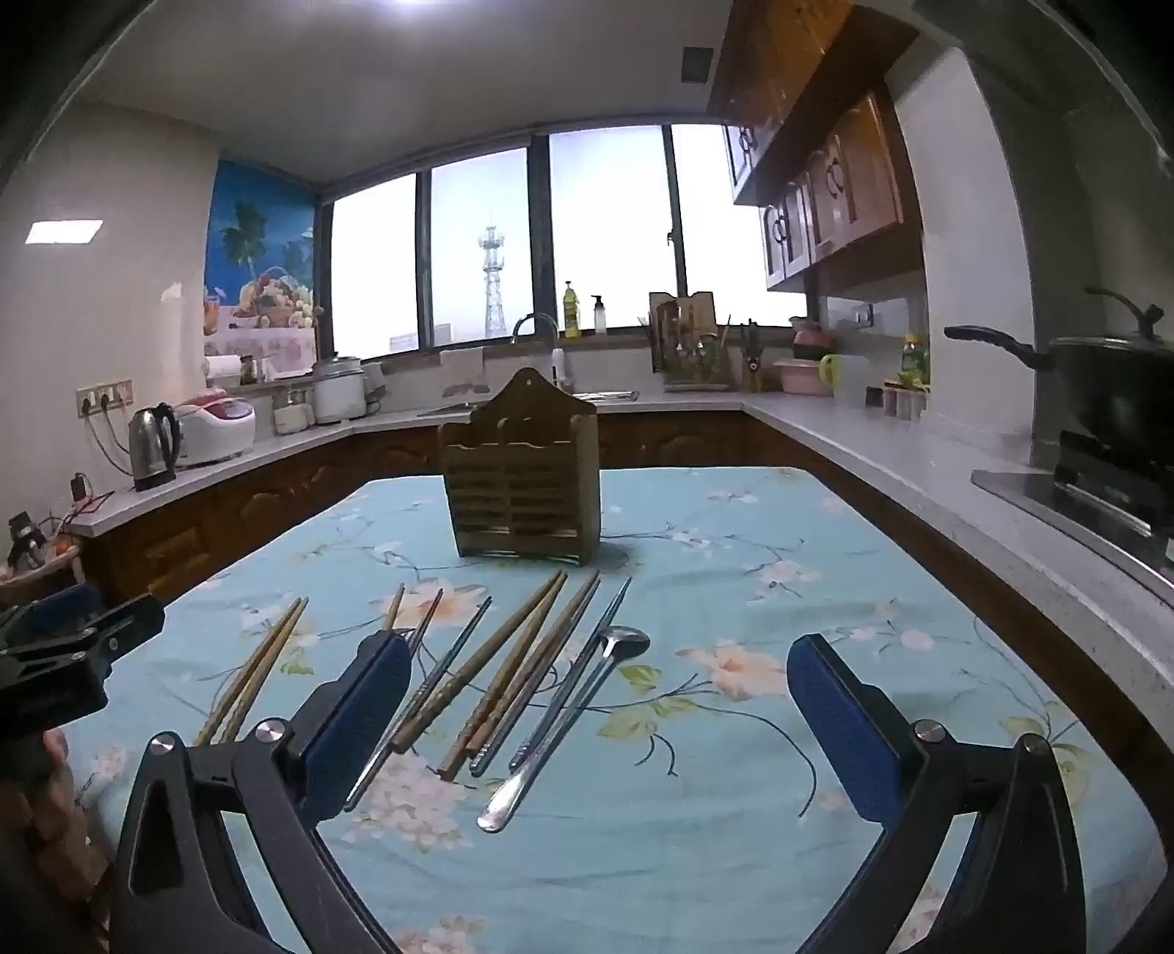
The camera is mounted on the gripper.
**Question:** Width across the wooden slatted utensil holder, please.
**Answer:** 158 mm

**Question:** Seen from the camera, which is farther off, the wooden slatted utensil holder or the metal spoon seen at (x=621, y=643)?
**Answer:** the wooden slatted utensil holder

**Question:** what depth is the blue floral cloth at
**Answer:** 159 mm

